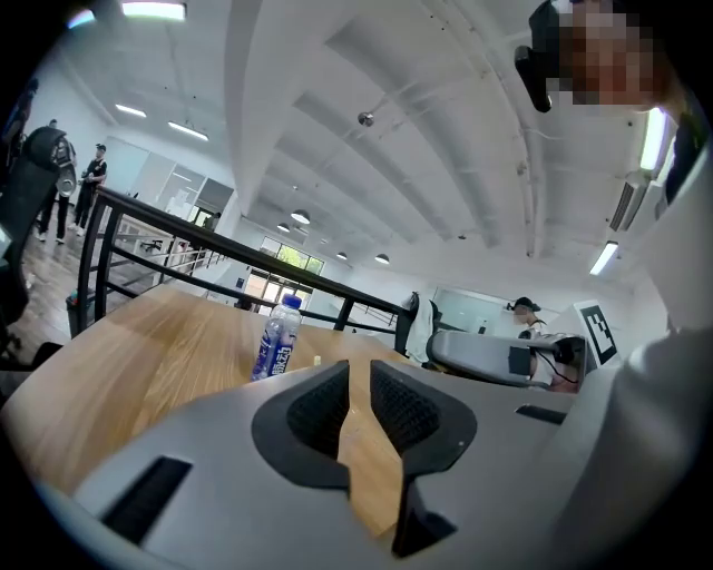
**Locate the bottle with one point. If something is missing from the image, reply "none".**
x=275, y=337

**i need the depth for the surface at x=374, y=219
(in meters) No need to be exact.**
around 5.6 meters

**Is the surface at x=225, y=365 more remote from the camera than the surface at x=221, y=166?**
nope

